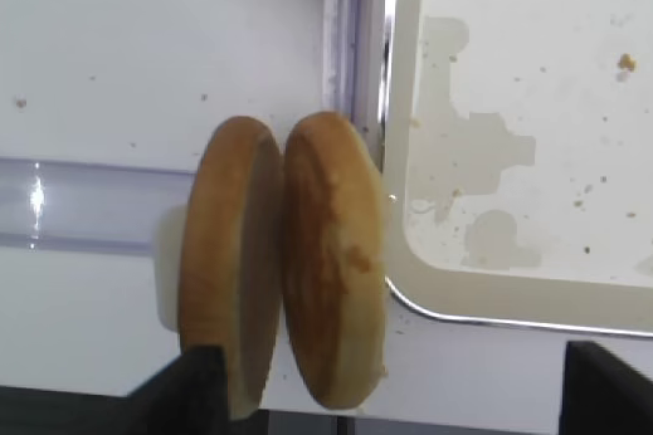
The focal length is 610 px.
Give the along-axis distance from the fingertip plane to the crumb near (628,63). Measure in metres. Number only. 0.116
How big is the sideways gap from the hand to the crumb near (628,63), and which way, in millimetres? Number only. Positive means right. 81
